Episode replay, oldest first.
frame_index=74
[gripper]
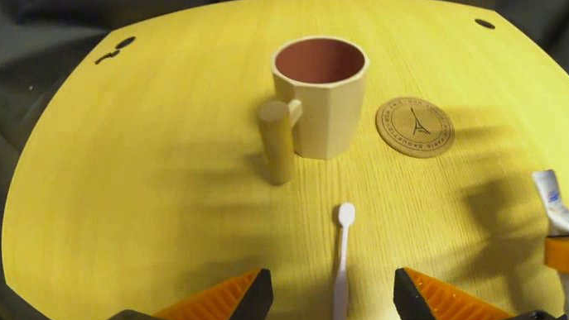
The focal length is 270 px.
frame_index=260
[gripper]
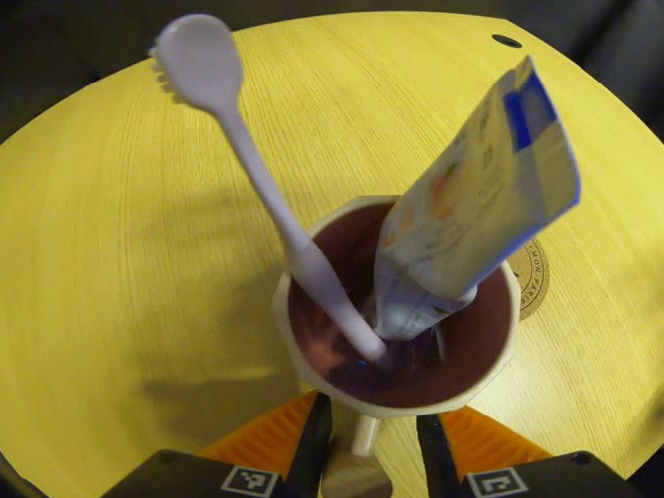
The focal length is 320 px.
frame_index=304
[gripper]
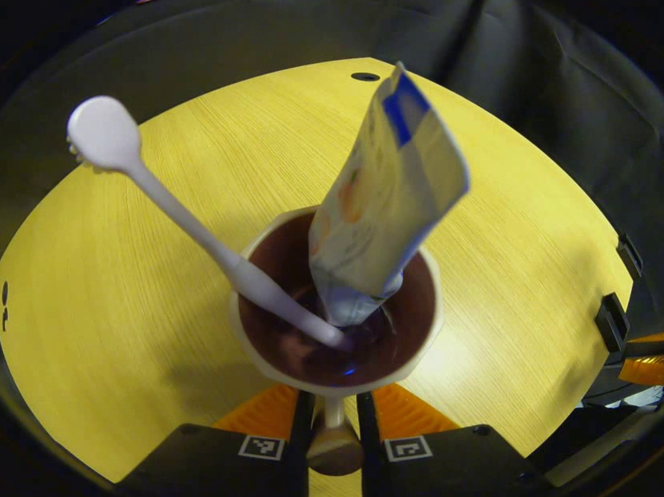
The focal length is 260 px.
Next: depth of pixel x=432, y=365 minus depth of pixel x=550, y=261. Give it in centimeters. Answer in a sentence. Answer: Depth difference is -4.2 cm.
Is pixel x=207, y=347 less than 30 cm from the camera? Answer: Yes.
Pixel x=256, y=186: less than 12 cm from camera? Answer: No.
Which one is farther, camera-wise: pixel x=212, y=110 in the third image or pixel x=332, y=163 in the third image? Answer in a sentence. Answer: That would be pixel x=212, y=110 in the third image.
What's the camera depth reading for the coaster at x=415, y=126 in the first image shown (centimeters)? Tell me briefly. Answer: Around 25.6 cm.
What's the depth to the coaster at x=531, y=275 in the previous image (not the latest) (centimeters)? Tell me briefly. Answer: 19.7 cm from the camera.
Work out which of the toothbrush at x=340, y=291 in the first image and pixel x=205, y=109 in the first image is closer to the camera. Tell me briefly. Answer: Closer: the toothbrush at x=340, y=291 in the first image
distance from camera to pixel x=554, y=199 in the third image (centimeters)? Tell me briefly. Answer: Approximately 25.0 cm.
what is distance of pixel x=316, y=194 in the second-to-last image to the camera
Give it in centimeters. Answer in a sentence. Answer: Its depth is about 22.3 cm.
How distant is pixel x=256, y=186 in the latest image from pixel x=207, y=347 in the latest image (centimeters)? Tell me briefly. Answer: Estimated: 17.1 cm.
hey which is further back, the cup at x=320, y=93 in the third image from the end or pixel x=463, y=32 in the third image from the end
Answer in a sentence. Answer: That's pixel x=463, y=32 in the third image from the end.
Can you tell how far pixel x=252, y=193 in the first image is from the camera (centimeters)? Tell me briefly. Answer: 23.8 cm, roughly.
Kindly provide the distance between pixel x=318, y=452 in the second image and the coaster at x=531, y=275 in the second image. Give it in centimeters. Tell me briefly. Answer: Just about 19.3 cm.
